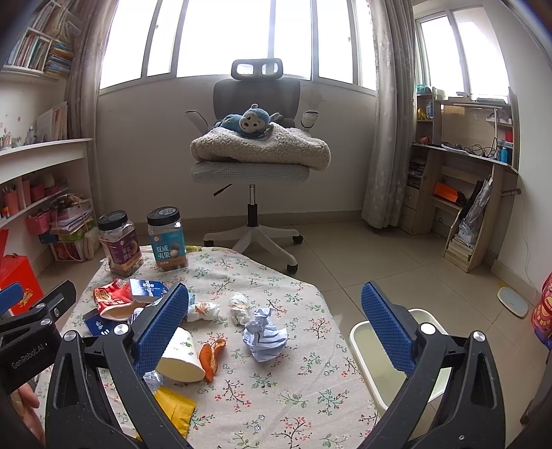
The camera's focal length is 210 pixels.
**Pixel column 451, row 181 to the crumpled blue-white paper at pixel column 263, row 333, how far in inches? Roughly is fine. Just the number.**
71

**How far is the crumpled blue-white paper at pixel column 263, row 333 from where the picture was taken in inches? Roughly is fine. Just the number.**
12

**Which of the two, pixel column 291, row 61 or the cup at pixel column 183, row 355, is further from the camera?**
pixel column 291, row 61

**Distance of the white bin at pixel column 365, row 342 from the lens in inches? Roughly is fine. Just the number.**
15

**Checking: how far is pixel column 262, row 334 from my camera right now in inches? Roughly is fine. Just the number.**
12

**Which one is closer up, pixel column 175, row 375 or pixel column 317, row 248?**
pixel column 175, row 375

